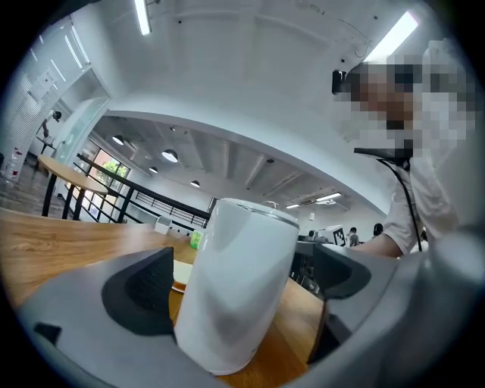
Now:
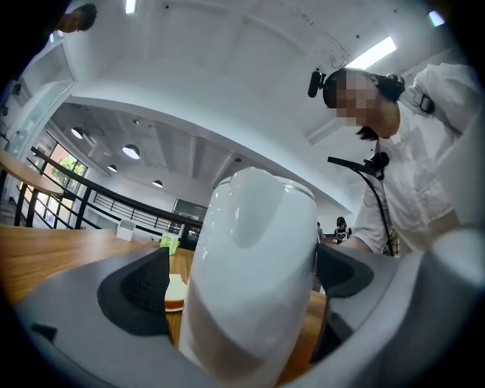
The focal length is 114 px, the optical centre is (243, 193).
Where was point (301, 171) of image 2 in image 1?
[336, 172]
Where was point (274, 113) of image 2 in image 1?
[305, 111]
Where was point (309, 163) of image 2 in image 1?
[345, 163]
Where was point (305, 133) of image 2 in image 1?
[338, 130]
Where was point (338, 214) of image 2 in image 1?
[375, 219]
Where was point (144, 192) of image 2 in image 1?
[182, 191]
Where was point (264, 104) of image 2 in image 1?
[293, 102]
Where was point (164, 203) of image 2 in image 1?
[201, 201]
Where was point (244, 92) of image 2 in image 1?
[271, 93]
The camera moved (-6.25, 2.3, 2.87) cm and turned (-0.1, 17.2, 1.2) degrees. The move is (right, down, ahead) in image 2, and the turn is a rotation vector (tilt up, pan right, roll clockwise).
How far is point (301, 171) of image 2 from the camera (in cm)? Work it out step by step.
Same point in image 1: (336, 172)
Lens distortion: too large to triangulate
Depth ≈ 210.2 cm
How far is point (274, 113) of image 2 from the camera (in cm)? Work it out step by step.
Same point in image 1: (305, 111)
Lens distortion: too large to triangulate
Depth ≈ 222.0 cm
